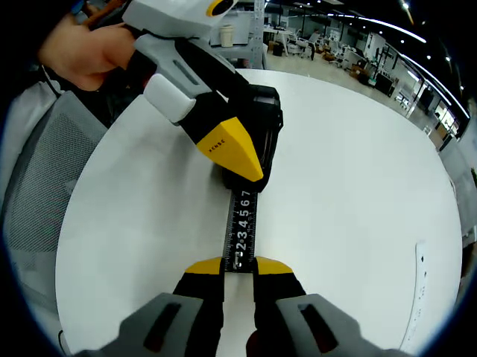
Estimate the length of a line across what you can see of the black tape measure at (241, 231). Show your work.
Actual size ≈ 2.3 cm
Endpoints: (227, 230), (255, 232)
Size in pixels = √((255 - 227)² + (232 - 230)²) = 28 px
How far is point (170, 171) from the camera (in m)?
0.172
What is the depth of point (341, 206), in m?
0.149
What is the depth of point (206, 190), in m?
0.160
